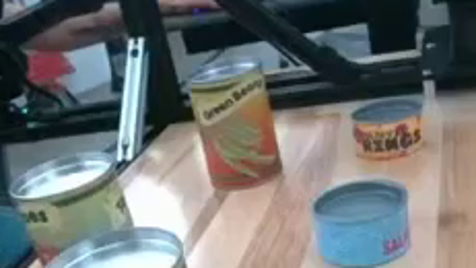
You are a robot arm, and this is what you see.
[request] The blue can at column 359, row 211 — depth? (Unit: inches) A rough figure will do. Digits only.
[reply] 17
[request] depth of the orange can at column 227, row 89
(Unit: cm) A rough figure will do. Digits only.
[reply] 56
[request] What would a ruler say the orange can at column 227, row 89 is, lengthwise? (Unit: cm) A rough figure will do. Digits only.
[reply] 11
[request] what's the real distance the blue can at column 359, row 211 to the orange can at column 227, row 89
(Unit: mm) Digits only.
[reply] 181
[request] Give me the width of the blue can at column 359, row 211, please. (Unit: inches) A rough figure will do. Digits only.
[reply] 2
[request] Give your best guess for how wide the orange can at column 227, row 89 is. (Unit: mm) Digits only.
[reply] 64
